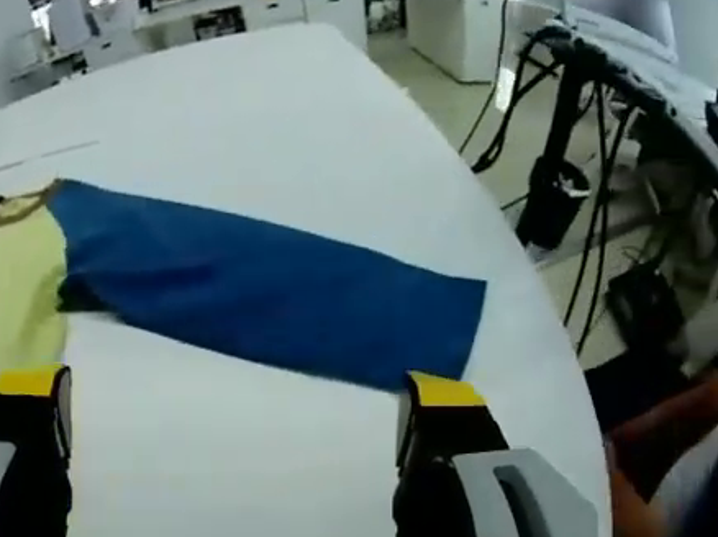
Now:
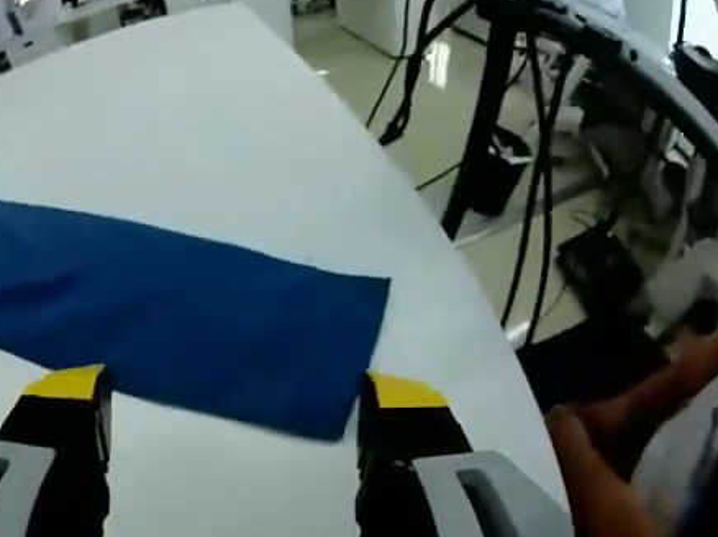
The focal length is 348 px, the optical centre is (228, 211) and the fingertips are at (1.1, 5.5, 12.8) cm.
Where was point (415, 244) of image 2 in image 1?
[502, 257]
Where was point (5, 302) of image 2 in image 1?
[145, 283]
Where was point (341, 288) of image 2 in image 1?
[449, 287]
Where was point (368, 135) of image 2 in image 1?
[460, 161]
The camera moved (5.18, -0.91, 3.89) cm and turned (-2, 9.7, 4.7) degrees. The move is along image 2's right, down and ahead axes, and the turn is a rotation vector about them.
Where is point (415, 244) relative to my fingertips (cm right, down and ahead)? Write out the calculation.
Same point in image 1: (502, 257)
Lens distortion: too large to triangulate
Estimated depth ≈ 18.4 cm
Right of the camera ≈ 11.0 cm
Down from the camera ≈ 2.0 cm
Offset = (right, down, depth) − fingertips = (11.0, 2.0, 18.4) − (1.1, 5.5, 12.8) = (9.9, -3.5, 5.6) cm
Between the fingers? no
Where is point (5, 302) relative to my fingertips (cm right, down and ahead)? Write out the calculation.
Same point in image 1: (145, 283)
Lens distortion: too large to triangulate
Estimated depth ≈ 19.9 cm
Right of the camera ≈ -15.4 cm
Down from the camera ≈ 6.3 cm
Offset = (right, down, depth) − fingertips = (-15.4, 6.3, 19.9) − (1.1, 5.5, 12.8) = (-16.5, 0.8, 7.1) cm
Between the fingers? no
